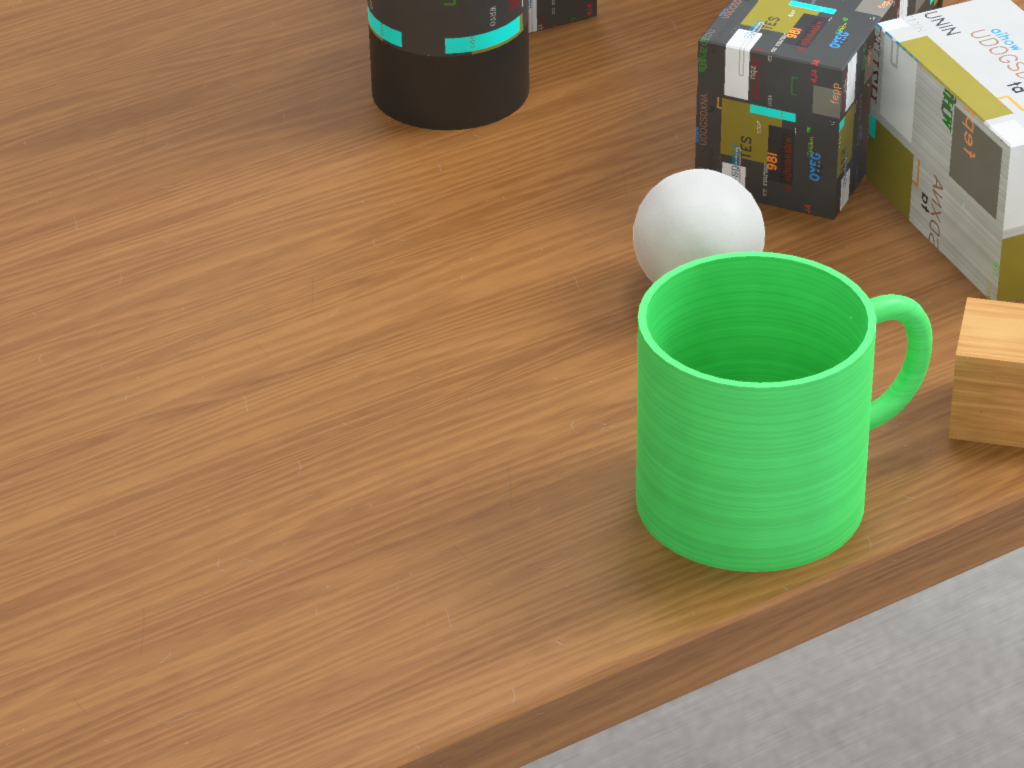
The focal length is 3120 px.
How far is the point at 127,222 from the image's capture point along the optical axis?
1.409m

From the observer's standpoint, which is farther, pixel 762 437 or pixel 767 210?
pixel 767 210

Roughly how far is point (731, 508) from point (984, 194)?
225 mm

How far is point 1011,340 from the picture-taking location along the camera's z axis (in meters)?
1.253

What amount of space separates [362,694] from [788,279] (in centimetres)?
23.8

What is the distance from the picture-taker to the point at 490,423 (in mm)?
1282

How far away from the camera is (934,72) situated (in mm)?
1346

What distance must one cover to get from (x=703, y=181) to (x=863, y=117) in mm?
117

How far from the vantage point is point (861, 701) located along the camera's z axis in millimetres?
2136

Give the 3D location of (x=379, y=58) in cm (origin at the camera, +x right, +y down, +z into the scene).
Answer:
(-6.2, -15.3, 146.8)

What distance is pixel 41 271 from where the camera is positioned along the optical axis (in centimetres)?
137.8

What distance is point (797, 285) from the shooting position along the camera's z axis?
1224 millimetres

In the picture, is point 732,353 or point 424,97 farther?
point 424,97

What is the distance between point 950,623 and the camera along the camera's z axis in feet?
7.220

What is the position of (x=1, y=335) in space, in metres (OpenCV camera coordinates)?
(-0.219, -0.021, 1.339)

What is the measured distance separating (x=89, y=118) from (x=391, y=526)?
34.9cm

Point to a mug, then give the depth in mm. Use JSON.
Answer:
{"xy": [769, 440], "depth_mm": 1165}

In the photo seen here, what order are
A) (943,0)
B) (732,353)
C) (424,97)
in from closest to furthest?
(732,353) < (424,97) < (943,0)
